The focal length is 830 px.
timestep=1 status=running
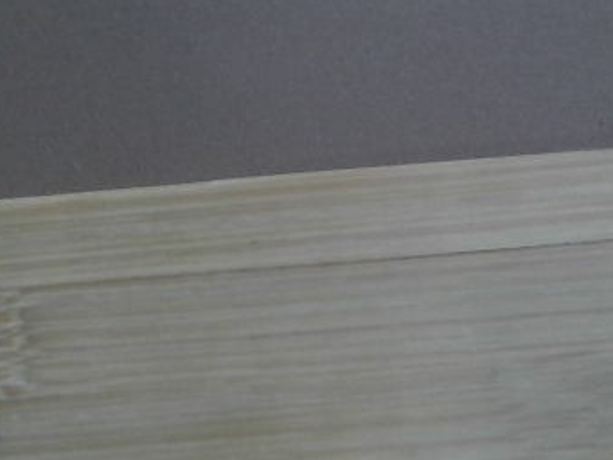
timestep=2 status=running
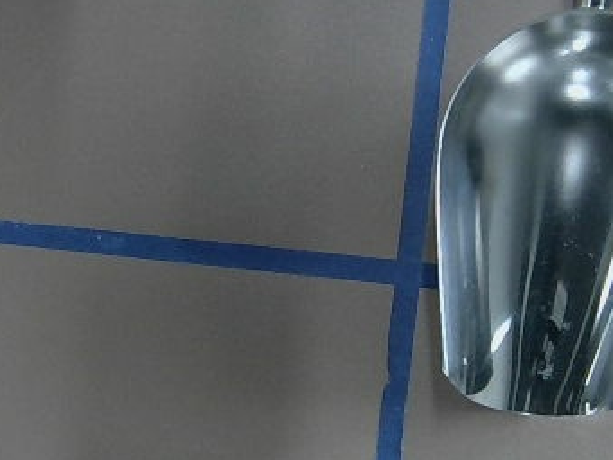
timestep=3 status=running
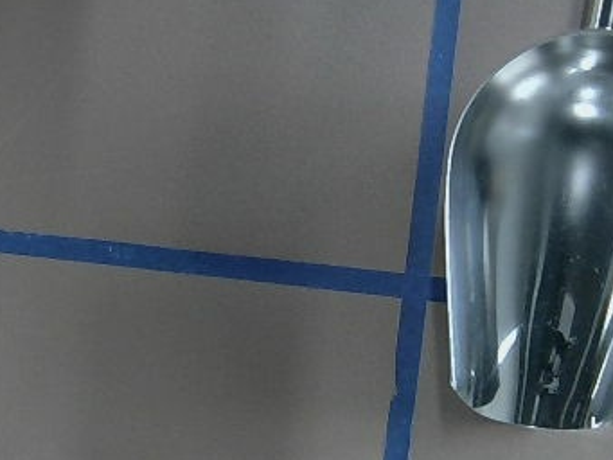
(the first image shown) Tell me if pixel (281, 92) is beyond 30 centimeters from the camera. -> no
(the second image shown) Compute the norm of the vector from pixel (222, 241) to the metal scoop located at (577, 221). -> 13.7 centimeters
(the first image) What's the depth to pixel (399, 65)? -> 19.8 centimeters
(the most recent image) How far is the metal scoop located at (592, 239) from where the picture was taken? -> 30.6 centimeters
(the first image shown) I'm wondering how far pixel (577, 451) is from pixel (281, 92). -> 10.3 centimeters
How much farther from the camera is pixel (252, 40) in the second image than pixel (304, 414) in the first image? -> 17.5 centimeters
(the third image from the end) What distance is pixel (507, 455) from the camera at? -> 17.2 centimeters
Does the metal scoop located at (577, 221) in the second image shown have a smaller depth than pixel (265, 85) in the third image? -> yes
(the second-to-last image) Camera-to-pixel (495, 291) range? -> 31.0 centimeters
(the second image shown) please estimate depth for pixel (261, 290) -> 33.7 centimeters
